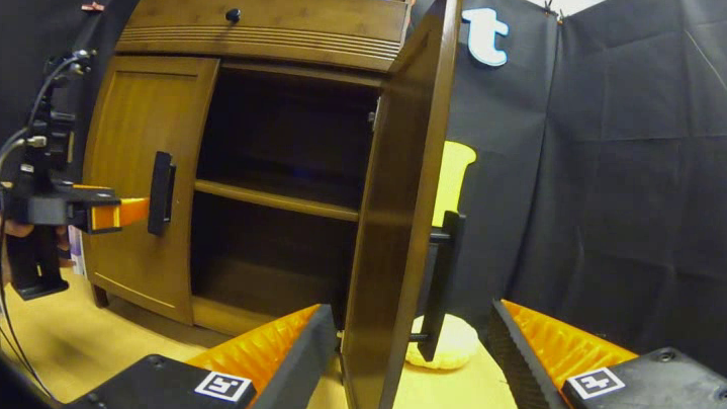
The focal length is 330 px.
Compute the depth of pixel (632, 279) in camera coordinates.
The camera is 59.9 centimetres from pixel (632, 279).

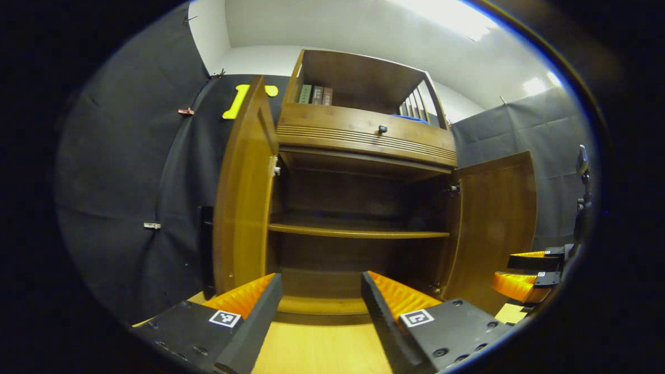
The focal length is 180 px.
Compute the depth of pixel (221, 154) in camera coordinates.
The camera is 80.2 centimetres from pixel (221, 154).

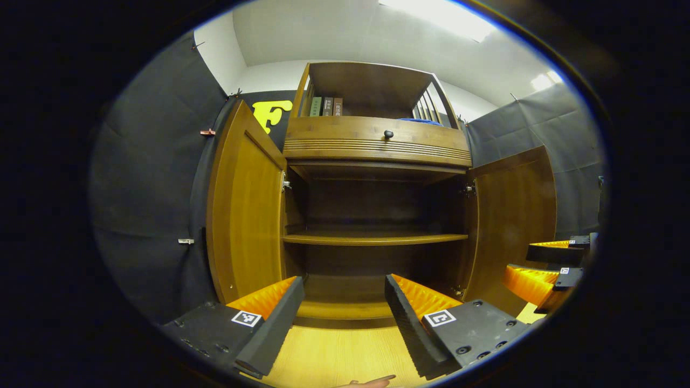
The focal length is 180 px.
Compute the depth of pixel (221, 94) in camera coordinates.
The camera is 78.3 centimetres from pixel (221, 94).

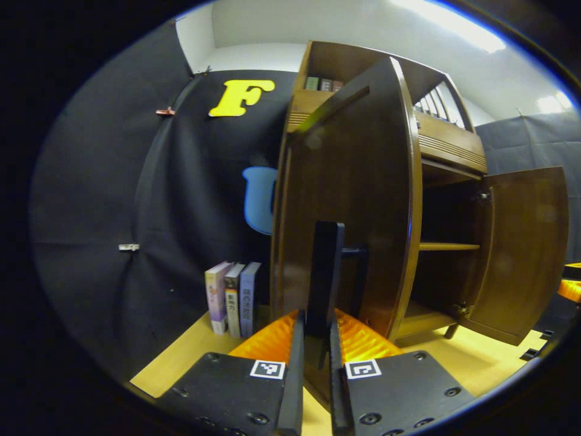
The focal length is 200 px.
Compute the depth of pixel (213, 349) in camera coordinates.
The camera is 39.2 centimetres from pixel (213, 349).

